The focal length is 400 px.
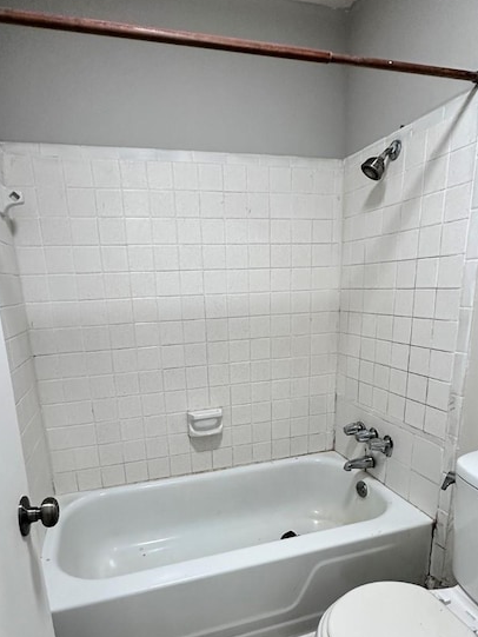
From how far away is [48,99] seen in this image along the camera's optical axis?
1709 millimetres

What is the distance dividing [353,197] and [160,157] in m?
0.90

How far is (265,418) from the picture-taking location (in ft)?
6.66

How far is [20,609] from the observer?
558mm

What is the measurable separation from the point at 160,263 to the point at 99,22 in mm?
884

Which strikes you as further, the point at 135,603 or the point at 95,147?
the point at 95,147

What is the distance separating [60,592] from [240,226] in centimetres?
163

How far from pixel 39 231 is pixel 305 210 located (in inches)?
47.2

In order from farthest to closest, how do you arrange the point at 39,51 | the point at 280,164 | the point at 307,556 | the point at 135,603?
the point at 280,164 > the point at 39,51 > the point at 307,556 > the point at 135,603

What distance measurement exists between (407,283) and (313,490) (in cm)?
115

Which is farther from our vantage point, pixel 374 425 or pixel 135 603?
pixel 374 425

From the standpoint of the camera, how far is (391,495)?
1.65 m

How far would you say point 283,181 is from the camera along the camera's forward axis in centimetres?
201

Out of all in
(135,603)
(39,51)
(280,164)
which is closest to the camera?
(135,603)

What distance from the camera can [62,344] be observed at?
5.60ft

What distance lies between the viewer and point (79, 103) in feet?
5.74

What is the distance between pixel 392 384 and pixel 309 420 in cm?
56

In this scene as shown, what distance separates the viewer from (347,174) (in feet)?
6.74

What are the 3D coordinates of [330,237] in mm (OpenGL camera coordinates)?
(444, 371, -2086)

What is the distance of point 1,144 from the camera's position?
1.64 meters

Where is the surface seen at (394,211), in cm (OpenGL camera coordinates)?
(63, 41, -174)

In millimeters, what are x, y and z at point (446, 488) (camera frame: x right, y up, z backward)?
(773, -641, -1414)

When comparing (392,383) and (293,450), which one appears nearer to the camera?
(392,383)
